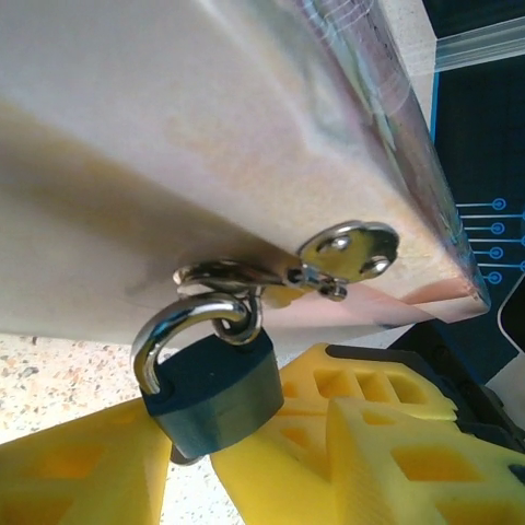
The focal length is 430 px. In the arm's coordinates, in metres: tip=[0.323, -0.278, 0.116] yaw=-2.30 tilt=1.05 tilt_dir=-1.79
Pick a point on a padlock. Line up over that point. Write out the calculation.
Padlock: at (217, 391)
Where the gripper would land: (7, 351)
Gap right in the image ≈ -0.017 m (as if seen from straight overhead; perspective puts the point's pixel right of the landing spot)
Gap up in the image ≈ 0.012 m (as if seen from straight overhead; perspective puts the point's pixel below the landing spot)
Image right, in the arm's axes = (cos(yaw), sin(yaw)) = (cos(-2.30), sin(-2.30)) = (-0.666, -0.746)
Image up, in the arm's axes = (-sin(yaw), cos(yaw)) = (0.746, -0.666)
Move = gap right · image right + gap up · image up = -0.017 · (-0.666, -0.746) + 0.012 · (0.746, -0.666) = (0.020, 0.005) m
Target = tip + move = (0.323, -0.278) + (0.020, 0.005) = (0.343, -0.273) m
Distance to move = √(0.020² + 0.005²) = 0.021 m
Lined up before the move (within 0.02 m)? 0.021 ≥ 0.02, so no
